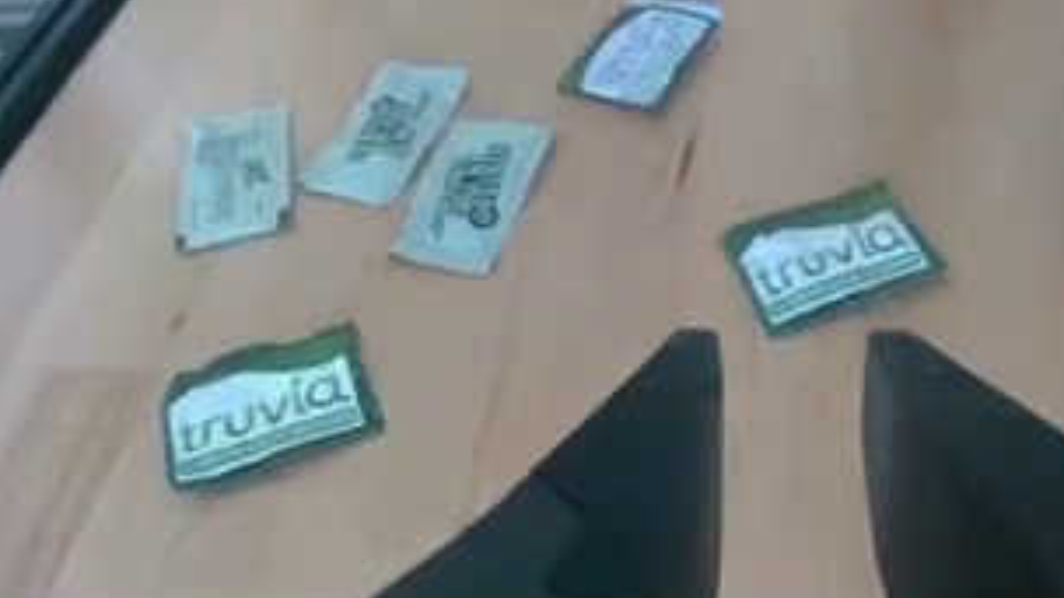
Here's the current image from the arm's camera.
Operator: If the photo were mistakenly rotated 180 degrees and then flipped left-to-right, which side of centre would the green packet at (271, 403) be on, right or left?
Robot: left
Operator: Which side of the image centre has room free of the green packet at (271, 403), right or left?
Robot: right
